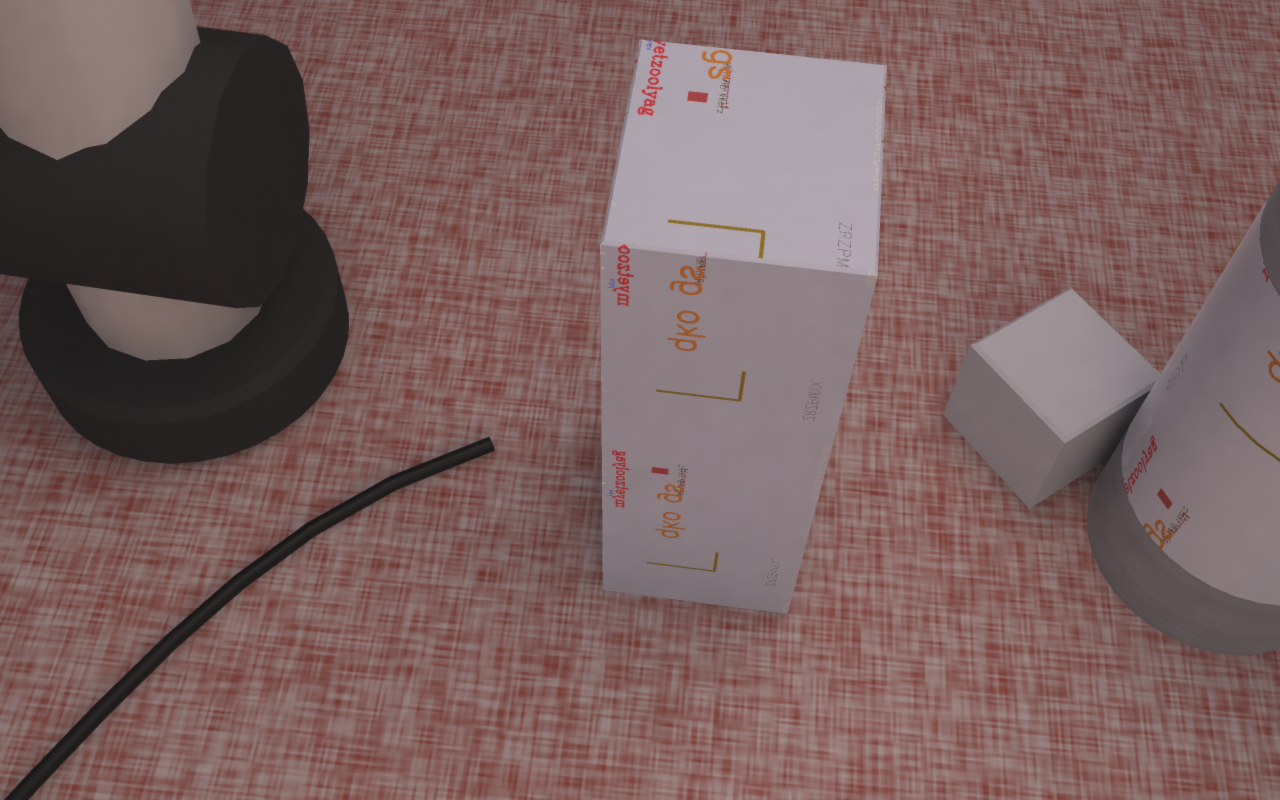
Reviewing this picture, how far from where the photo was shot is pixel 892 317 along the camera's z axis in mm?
536

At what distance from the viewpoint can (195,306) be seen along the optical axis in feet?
1.50

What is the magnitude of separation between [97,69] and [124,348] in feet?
0.42

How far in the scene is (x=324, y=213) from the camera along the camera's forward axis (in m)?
0.56

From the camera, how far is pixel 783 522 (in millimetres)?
410

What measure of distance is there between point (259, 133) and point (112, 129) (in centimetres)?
4.9

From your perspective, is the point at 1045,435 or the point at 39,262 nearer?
the point at 39,262

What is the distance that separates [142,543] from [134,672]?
5.2cm

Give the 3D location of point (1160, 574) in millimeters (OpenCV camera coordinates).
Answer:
(172, 58, 443)

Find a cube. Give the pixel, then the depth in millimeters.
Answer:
[1049, 395], 458 millimeters

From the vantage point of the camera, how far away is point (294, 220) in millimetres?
469

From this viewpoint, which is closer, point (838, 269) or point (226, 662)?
point (838, 269)

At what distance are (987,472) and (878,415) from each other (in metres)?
0.04

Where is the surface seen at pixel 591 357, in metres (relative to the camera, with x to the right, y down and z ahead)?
(-0.019, -0.017, 0.522)

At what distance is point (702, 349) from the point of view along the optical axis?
34.1cm

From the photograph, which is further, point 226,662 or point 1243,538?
point 226,662

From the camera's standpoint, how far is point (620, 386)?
1.180 feet

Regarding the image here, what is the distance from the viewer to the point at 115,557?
0.47 meters
